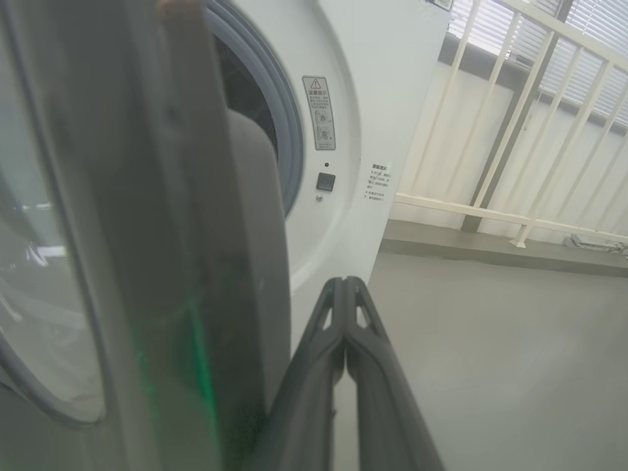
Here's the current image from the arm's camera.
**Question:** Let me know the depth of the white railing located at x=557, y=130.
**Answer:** 1347 mm.

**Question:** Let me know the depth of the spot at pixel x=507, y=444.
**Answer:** 615 mm.

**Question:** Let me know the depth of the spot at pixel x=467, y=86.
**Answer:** 1243 mm.

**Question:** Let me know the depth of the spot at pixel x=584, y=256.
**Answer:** 1657 mm.

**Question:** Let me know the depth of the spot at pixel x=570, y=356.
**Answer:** 936 mm.

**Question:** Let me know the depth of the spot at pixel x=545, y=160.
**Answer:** 1415 mm.

